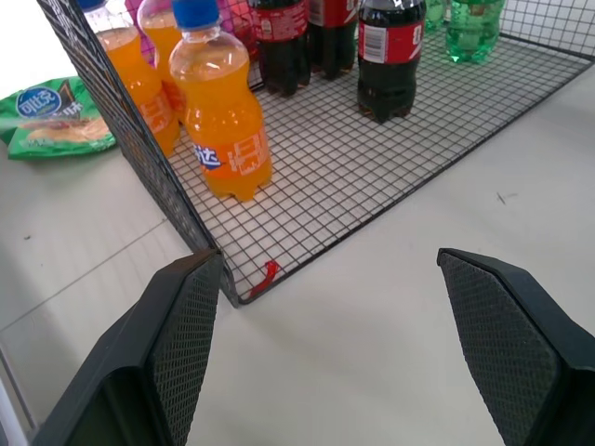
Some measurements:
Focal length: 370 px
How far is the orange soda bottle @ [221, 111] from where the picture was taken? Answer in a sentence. The camera is separated from the orange soda bottle @ [221, 111] by 27 cm.
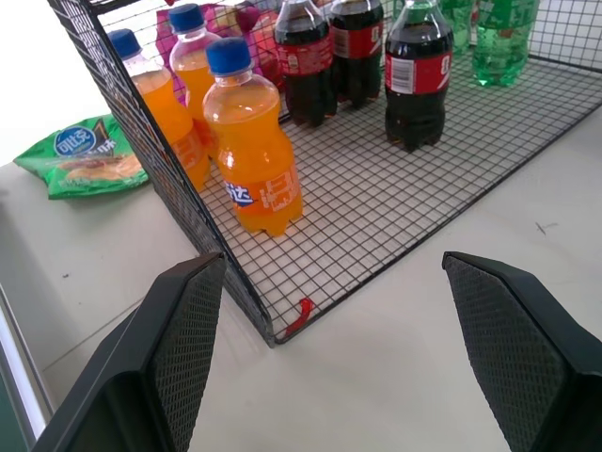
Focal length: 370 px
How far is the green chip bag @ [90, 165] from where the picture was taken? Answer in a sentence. The camera is separated from the green chip bag @ [90, 165] by 44 cm.
